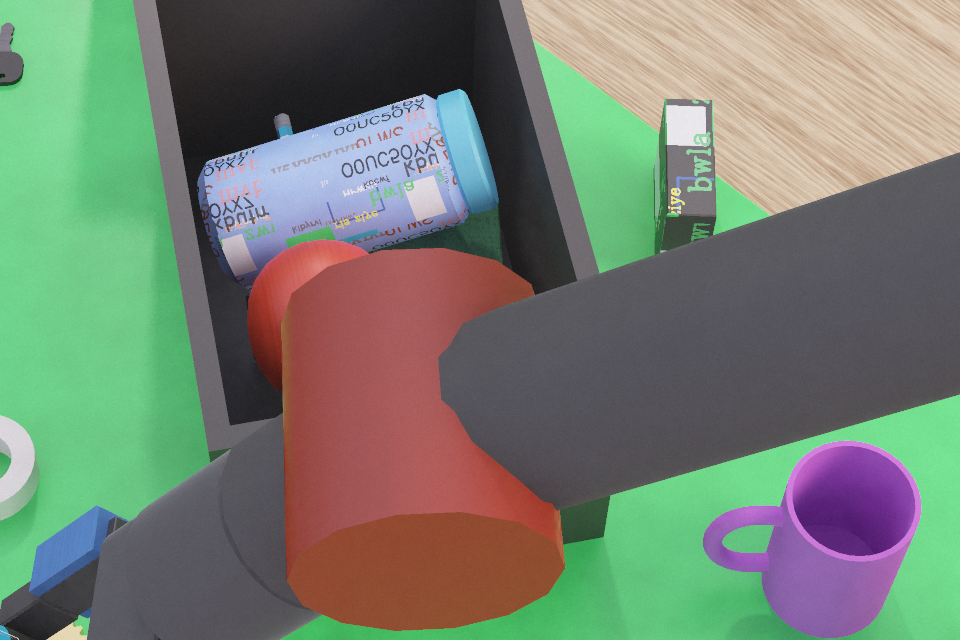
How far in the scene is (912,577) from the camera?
117.7 centimetres

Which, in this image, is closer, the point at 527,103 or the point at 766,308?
the point at 766,308

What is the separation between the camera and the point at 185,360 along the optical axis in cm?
123.6

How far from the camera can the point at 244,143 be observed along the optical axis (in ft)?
4.28

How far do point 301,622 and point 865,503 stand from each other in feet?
1.33

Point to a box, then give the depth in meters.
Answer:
(684, 174), 1.224 meters

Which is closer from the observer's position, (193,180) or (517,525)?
(517,525)

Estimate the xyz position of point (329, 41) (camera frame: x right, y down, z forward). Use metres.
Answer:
(-0.085, -0.157, 1.240)

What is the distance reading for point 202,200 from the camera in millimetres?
1124

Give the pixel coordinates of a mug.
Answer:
[842,517]

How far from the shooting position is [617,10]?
2479 mm

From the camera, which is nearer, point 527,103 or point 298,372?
point 298,372

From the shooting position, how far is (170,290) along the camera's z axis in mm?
1260

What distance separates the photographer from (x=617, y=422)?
74.3 centimetres

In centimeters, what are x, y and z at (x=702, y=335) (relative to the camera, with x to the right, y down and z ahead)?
(7.3, 0.5, 72.5)

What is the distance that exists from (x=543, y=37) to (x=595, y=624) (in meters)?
1.38

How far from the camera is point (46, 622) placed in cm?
98.0

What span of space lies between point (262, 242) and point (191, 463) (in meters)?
0.15

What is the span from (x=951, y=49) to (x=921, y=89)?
0.227 feet
